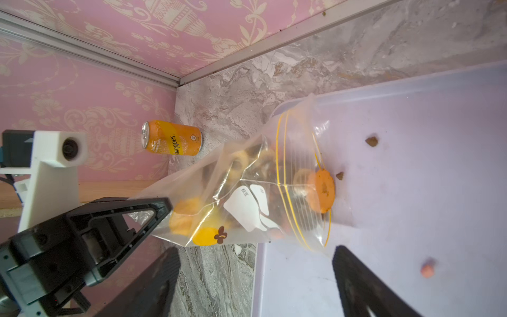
the orange can near (173,139) along-axis distance ahead of gripper (cm): 28
the orange cookie near (323,190) horizontal side vs hand: right
measured fingertip distance to the tray near (412,110) (cm): 17
offset from gripper axis to the pink cookie near (428,270) (cm; count right and up as positive): 14, -5
axial distance tip to the orange cookie near (323,190) (cm): 8
the orange can near (173,139) side-to-side offset from the gripper axis (cm; positive means right): -17
